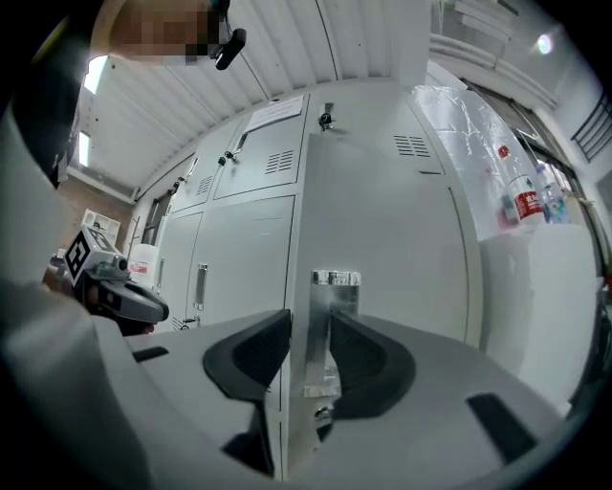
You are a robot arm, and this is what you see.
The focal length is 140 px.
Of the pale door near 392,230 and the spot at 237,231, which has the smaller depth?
The pale door near 392,230.
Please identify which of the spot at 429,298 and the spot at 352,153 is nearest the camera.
The spot at 429,298.
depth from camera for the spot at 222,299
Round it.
About 0.26 m.
